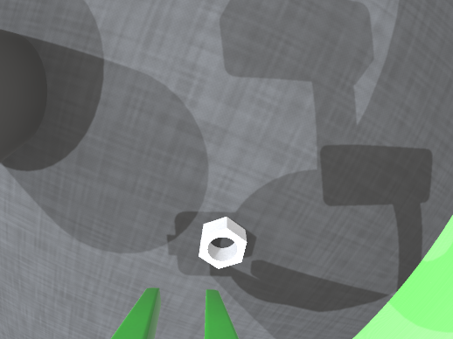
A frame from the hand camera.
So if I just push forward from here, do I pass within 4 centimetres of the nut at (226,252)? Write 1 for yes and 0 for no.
1
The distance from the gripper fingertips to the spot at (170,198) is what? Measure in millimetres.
My estimate: 44 millimetres.
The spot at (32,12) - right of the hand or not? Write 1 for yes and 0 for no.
0
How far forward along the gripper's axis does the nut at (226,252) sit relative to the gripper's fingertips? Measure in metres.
Still 0.032 metres.
